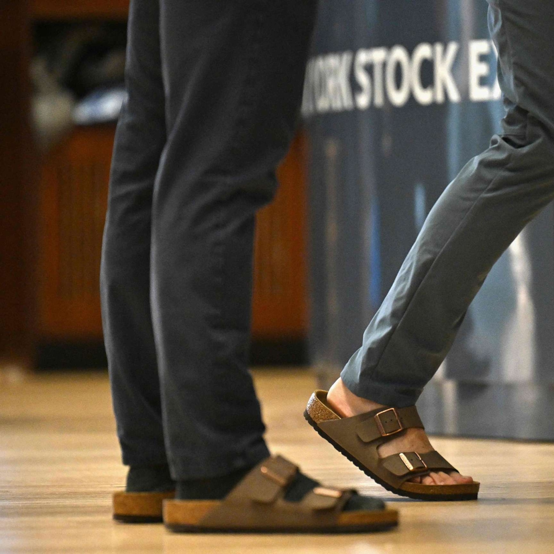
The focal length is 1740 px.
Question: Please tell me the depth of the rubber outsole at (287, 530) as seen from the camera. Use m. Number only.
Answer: 2.03

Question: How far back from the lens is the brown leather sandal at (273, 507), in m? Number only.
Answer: 2.00

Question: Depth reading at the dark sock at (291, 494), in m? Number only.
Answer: 2.02

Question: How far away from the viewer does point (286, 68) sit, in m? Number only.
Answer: 2.01

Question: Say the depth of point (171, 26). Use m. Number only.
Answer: 1.98

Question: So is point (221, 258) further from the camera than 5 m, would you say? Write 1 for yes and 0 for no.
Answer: 0

